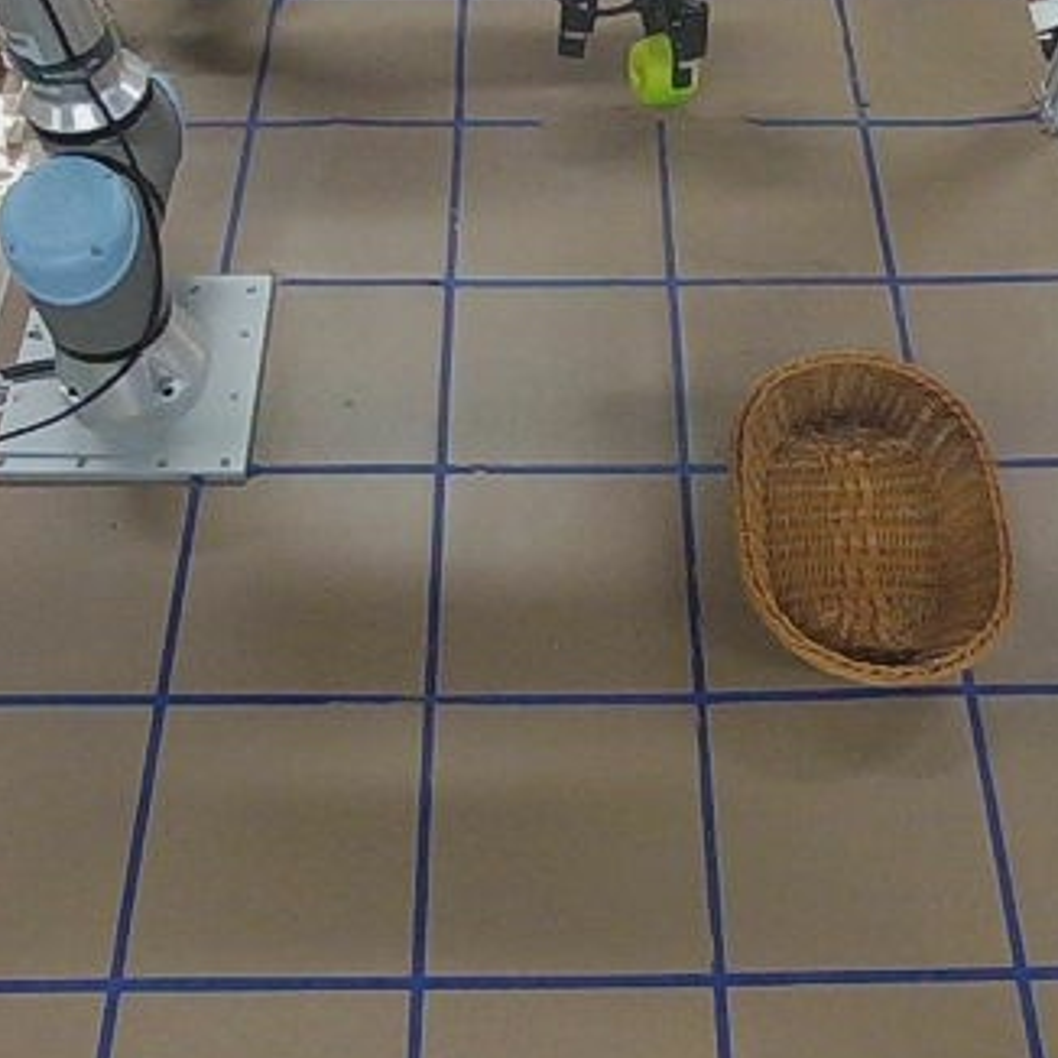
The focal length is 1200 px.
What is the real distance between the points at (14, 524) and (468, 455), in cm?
44.2
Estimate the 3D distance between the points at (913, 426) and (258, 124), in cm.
83.9
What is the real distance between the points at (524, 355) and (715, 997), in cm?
65.5
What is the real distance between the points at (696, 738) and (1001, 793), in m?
0.26
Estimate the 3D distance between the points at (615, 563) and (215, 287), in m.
0.53
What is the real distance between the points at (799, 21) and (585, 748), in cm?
99.6
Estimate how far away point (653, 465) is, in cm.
118.7
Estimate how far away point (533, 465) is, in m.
1.18
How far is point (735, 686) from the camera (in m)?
1.07
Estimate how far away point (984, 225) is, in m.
1.34
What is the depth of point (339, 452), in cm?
119.4
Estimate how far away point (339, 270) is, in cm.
131.1
